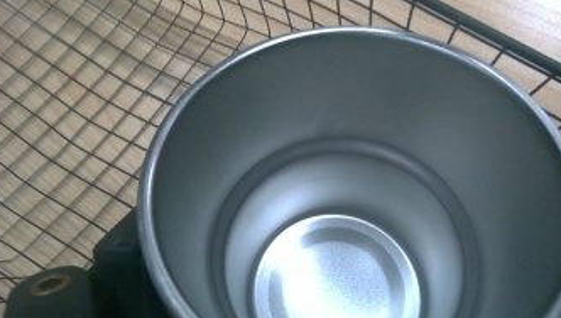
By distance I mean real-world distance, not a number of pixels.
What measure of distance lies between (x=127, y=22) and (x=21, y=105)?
2.65 inches

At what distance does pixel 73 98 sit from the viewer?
192mm

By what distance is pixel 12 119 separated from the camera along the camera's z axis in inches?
7.52

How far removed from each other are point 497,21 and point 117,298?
0.674 ft

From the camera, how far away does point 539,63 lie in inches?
3.37

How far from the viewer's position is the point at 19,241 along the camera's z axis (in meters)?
0.17

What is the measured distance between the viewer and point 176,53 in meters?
0.20

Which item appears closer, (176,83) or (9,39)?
(176,83)

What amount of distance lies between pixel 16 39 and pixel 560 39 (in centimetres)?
28.2

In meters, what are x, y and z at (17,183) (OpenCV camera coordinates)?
(-0.120, 0.012, 0.178)

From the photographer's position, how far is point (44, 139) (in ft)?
0.61

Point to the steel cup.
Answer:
[357, 217]

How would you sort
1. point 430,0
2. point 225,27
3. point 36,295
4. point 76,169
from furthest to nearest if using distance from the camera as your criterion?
point 225,27 > point 76,169 > point 430,0 > point 36,295

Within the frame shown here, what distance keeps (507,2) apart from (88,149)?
0.22 metres

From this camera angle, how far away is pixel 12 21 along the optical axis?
21.4cm

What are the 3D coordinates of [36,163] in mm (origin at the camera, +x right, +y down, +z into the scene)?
(-114, 2, 181)

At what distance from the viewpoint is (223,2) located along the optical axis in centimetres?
20.5
